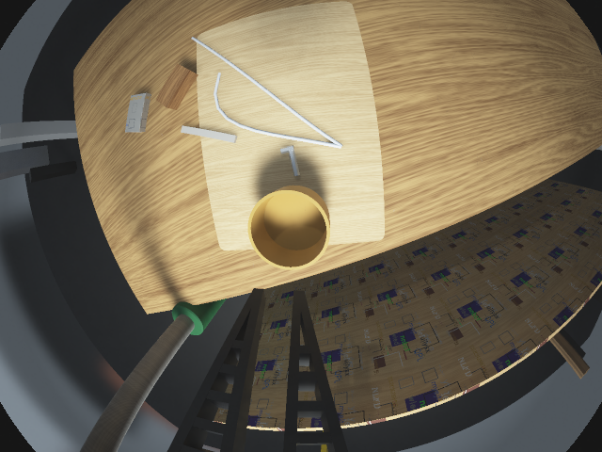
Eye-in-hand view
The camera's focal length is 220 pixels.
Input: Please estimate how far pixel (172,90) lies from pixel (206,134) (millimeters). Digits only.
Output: 108
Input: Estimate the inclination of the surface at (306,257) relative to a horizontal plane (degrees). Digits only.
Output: 89
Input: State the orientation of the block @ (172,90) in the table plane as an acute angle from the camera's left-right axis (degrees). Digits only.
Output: 53
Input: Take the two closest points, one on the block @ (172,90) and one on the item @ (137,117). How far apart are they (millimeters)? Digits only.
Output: 47
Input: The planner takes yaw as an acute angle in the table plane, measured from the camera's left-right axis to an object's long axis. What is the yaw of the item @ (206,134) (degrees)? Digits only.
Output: 16
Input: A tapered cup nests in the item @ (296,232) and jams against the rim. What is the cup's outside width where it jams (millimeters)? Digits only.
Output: 101
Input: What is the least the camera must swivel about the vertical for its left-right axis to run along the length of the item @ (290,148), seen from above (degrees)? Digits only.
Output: 77
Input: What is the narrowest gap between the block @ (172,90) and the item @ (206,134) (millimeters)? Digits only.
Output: 39
